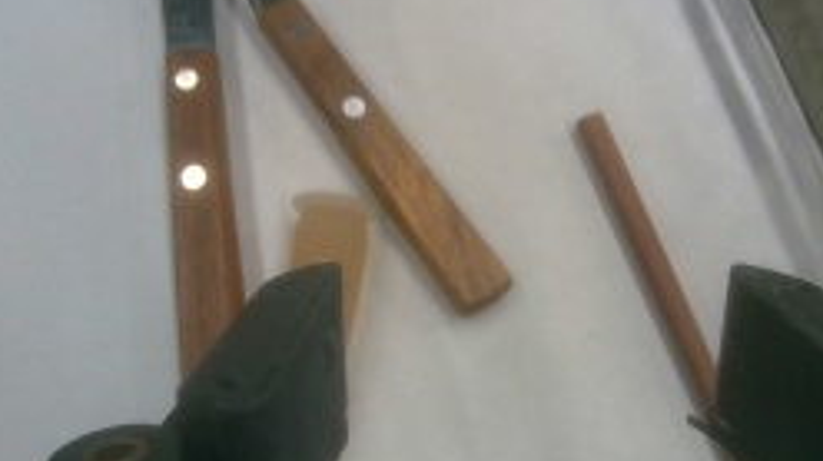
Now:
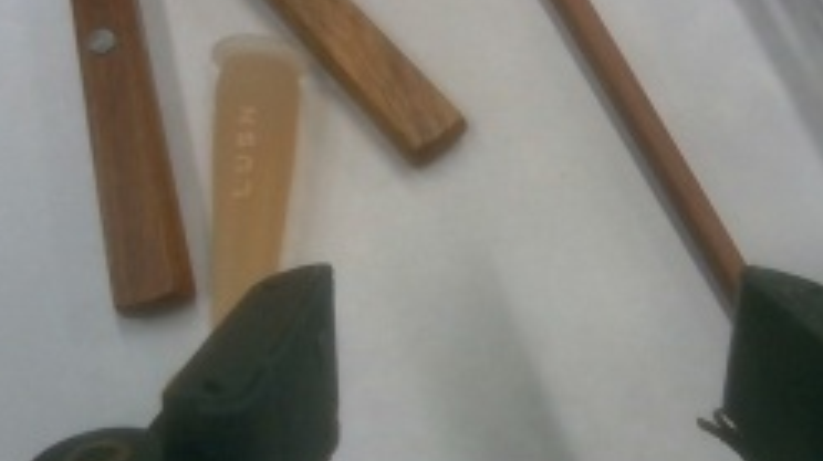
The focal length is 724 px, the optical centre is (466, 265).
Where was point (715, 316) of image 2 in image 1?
out of view
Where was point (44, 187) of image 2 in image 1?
[125, 302]
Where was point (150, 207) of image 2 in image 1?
hidden
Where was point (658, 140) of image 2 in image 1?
[679, 310]
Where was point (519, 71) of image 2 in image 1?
[561, 231]
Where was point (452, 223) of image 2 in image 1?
[491, 370]
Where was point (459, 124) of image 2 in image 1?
[506, 282]
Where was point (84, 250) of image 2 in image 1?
[157, 366]
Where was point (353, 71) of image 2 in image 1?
[417, 226]
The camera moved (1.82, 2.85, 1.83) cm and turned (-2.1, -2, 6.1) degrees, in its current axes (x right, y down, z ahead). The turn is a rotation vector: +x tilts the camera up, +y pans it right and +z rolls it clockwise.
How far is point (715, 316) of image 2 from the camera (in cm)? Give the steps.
Match in image 1: out of view, so can't triangulate
Depth by eye ≈ 16.6 cm
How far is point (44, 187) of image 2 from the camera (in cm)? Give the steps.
Match in image 1: (125, 302)
Lens distortion: small
With the camera's turn undone = (125, 302) rotated by (2.1, 2, -6.1) degrees = (160, 309)
Shift in y = 309 - 187 = 122 px
Pixels from centre = 309 - 265 = 44 px
Depth = (focal length · move down - pixels from centre · move ahead) / shift = (724 · 2.85 - 44 · 1.83) / 122 = (2063.4 - 80.52) / 122 = 1982.88 / 122 = 16.3 cm
